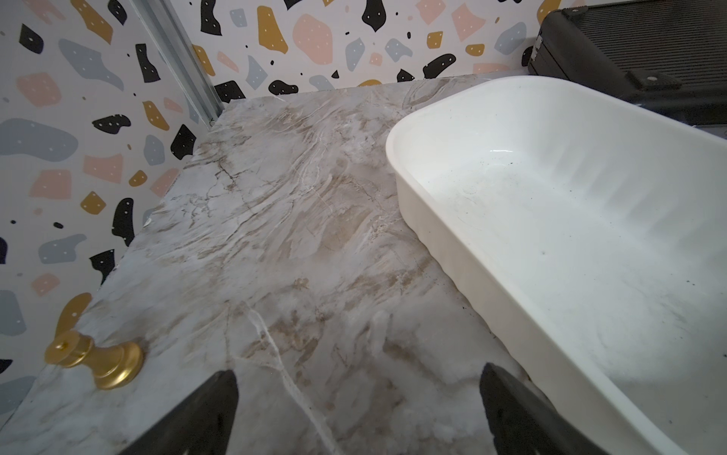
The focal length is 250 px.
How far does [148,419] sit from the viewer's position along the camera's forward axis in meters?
0.159

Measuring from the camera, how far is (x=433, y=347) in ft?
0.528

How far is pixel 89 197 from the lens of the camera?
0.868 feet

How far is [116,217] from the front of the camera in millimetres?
284

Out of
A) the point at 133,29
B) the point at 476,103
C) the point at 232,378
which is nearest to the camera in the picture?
the point at 232,378

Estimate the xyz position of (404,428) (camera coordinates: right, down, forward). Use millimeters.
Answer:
(24, 100, 139)

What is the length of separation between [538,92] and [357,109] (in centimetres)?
21.3

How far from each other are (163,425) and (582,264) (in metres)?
0.237

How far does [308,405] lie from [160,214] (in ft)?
0.842

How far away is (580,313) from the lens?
0.160 m

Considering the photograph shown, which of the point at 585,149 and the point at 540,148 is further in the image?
the point at 540,148

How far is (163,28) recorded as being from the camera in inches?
13.11

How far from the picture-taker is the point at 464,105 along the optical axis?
0.712 feet

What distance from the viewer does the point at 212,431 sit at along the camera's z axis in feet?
0.264

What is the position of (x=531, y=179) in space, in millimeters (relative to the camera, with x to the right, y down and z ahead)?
(154, -46, 228)

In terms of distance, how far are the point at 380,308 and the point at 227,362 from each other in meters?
0.109

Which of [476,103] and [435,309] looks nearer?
[435,309]

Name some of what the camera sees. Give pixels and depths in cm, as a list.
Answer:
- gold knob (99, 364): 15.6 cm
